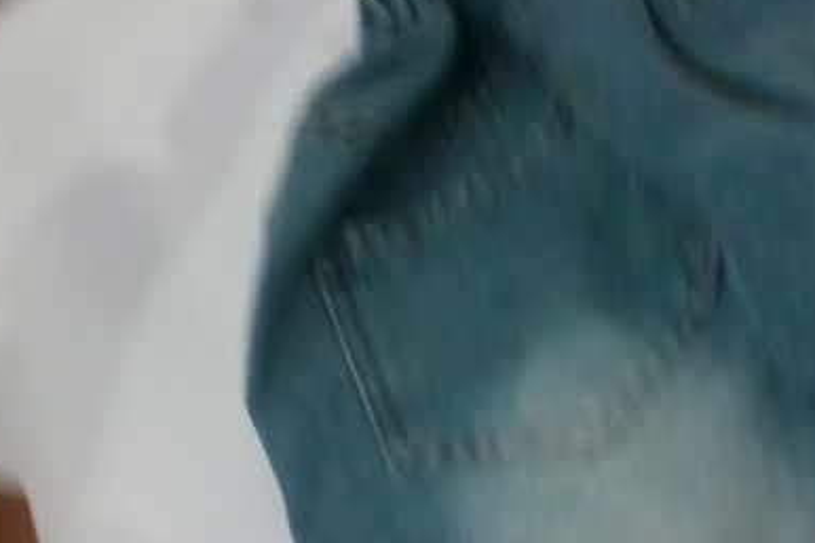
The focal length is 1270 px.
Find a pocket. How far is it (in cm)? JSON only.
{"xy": [514, 313], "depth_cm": 39.3}
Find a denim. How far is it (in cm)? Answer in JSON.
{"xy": [668, 372], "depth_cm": 34.7}
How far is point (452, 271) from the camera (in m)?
0.422
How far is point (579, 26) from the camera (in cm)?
45.2
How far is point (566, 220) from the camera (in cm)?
40.8
